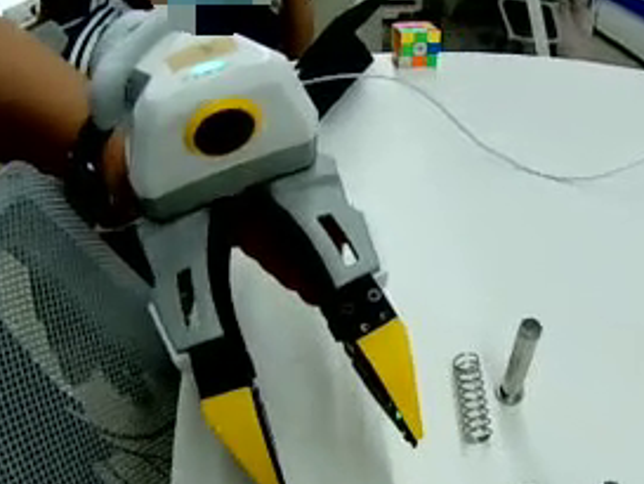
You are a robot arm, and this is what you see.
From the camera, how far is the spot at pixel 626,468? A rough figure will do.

0.21 m

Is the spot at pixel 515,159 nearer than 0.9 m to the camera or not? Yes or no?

yes

